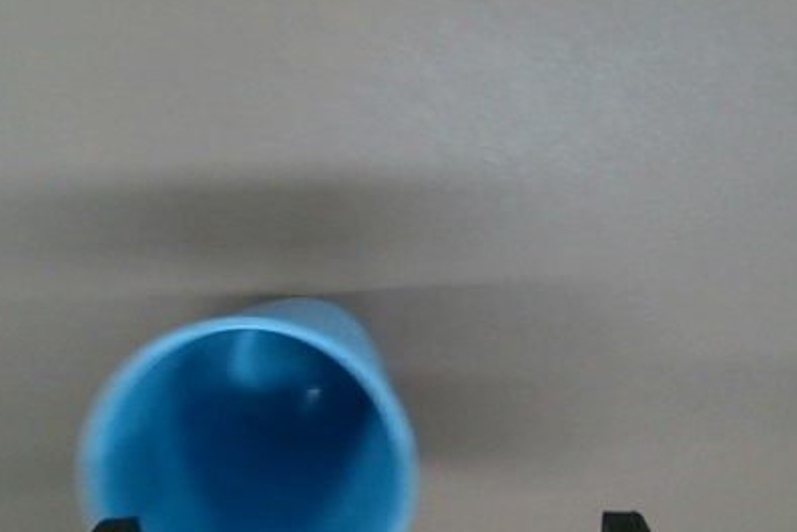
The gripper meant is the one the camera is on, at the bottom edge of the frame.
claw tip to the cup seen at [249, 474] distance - 12 cm
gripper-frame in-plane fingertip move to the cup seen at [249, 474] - left by 5 cm, down by 3 cm
